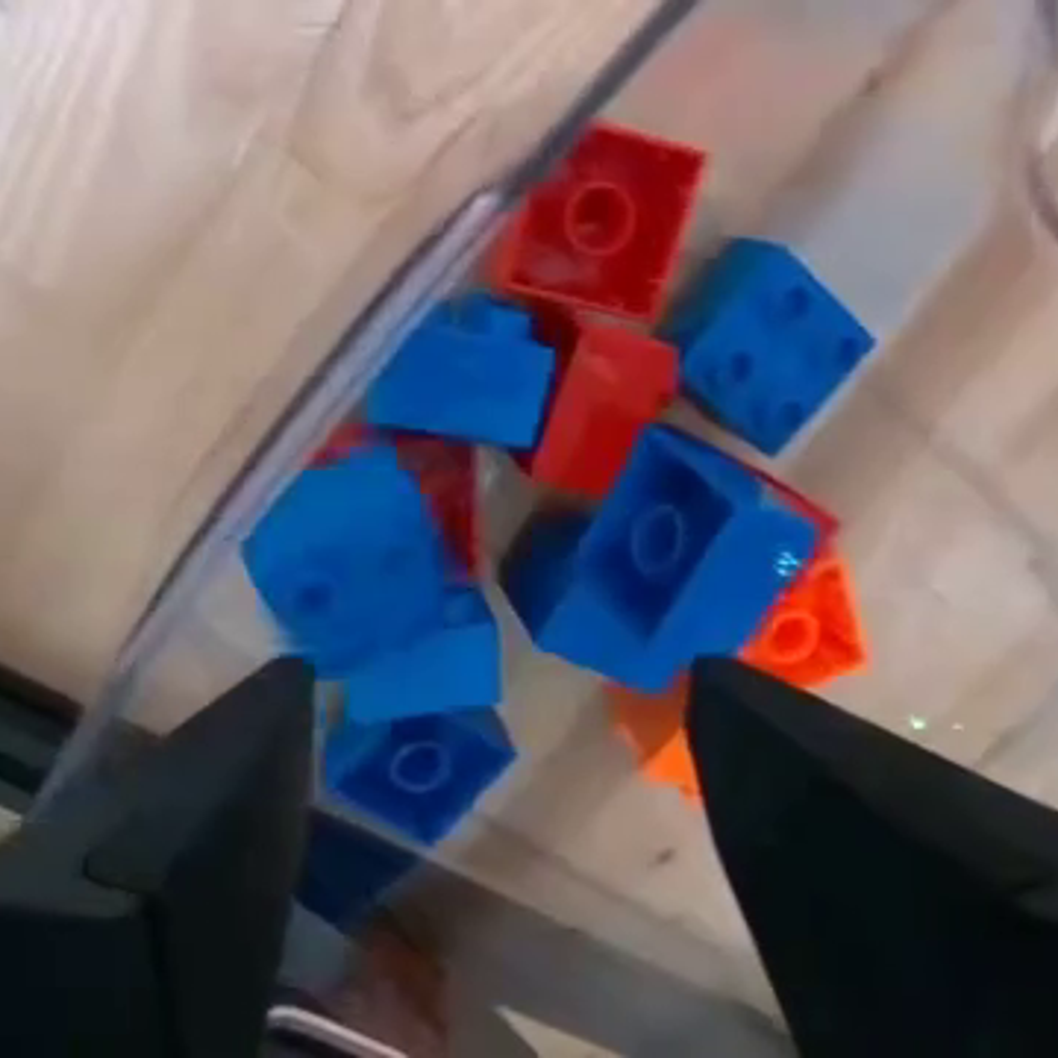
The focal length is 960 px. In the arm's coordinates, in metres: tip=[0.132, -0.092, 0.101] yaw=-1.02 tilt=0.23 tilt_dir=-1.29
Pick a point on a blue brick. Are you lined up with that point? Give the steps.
Blue brick: at (642, 586)
Spot straight below the gripper: (379, 498)
Error right in the picture: about 0.047 m
Error up in the picture: about -0.017 m
Picture right, in the arm's axes = (cos(yaw), sin(yaw)) = (cos(-1.02), sin(-1.02)) = (0.523, -0.852)
Picture up, in the arm's axes = (-sin(yaw), cos(yaw)) = (0.852, 0.523)
Move = error right * picture right + error up * picture up = 0.047 * (0.523, -0.852) + (-0.017) * (0.852, 0.523) = (0.010, -0.049) m
New position = tip + move = (0.132, -0.092) + (0.010, -0.049) = (0.142, -0.141) m
Distance to move = sqrt(0.010^2 + (-0.049)^2) = 0.050 m
Lined up (within 0.02 m)? 0.050 >= 0.02, so no
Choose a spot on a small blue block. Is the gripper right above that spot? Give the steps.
Small blue block: at (465, 383)
Spot straight below the gripper: (379, 498)
Error right in the picture: about 0.017 m
Error up in the picture: about 0.020 m
Picture right, in the arm's axes = (cos(yaw), sin(yaw)) = (cos(-1.02), sin(-1.02)) = (0.523, -0.852)
Picture up, in the arm's axes = (-sin(yaw), cos(yaw)) = (0.852, 0.523)
Move = error right * picture right + error up * picture up = 0.017 * (0.523, -0.852) + 0.020 * (0.852, 0.523) = (0.026, -0.004) m
New position = tip + move = (0.132, -0.092) + (0.026, -0.004) = (0.158, -0.096) m
Distance to move = sqrt(0.026^2 + (-0.004)^2) = 0.026 m
Lined up (within 0.02 m)? 0.026 >= 0.02, so no
